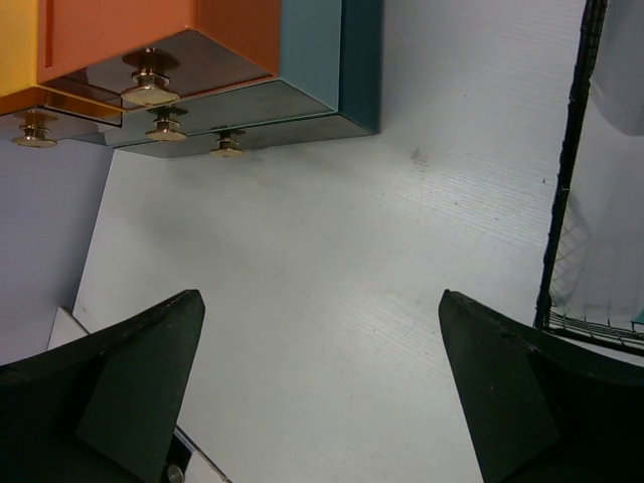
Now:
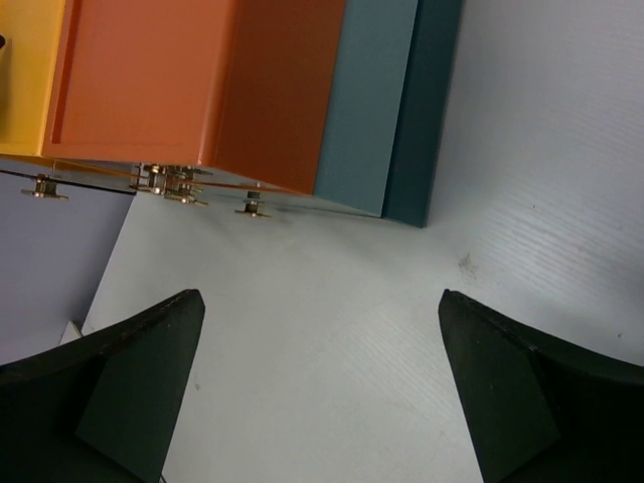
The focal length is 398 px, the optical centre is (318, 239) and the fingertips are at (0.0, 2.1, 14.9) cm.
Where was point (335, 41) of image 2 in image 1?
out of view
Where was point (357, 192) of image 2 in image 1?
[315, 76]
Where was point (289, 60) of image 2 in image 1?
out of view
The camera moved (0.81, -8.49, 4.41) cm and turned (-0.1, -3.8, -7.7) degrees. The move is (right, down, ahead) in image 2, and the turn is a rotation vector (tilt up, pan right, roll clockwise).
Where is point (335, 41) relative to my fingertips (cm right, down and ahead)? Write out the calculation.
In image 1: out of view, so can't triangulate
Depth ≈ 20.7 cm
Right of the camera = (x - centre x) · depth / focal length = (335 - 318) · 20.7 / 398 = 0.9 cm
Down from the camera = (y - centre y) · depth / focal length = (41 - 239) · 20.7 / 398 = -10.3 cm
From the fingertips = (right, down, depth) - fingertips = (0.9, -10.3, 20.7) - (0.0, 2.1, 14.9) = (0.9, -12.4, 5.8) cm
Between the fingers? no
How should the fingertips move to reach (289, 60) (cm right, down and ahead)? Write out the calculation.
In image 1: out of view, so can't triangulate
Depth ≈ 18.2 cm
Right of the camera = (x - centre x) · depth / focal length = (289 - 318) · 18.2 / 398 = -1.3 cm
Down from the camera = (y - centre y) · depth / focal length = (60 - 239) · 18.2 / 398 = -8.2 cm
From the fingertips = (right, down, depth) - fingertips = (-1.3, -8.2, 18.2) - (0.0, 2.1, 14.9) = (-1.3, -10.3, 3.3) cm
Between the fingers? no
